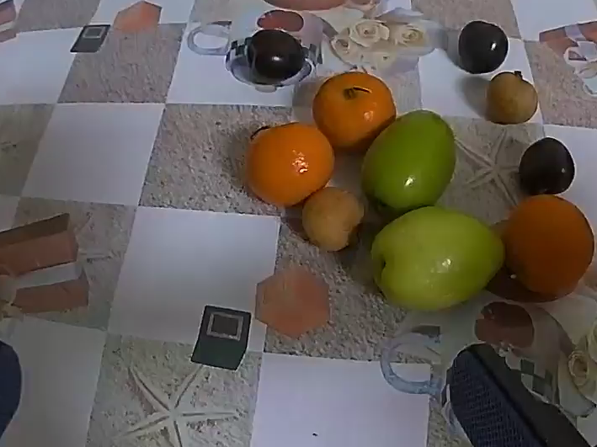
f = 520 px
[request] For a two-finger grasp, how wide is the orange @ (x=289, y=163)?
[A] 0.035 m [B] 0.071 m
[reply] A
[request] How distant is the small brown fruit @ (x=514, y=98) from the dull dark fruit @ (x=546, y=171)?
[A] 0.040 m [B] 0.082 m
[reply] A
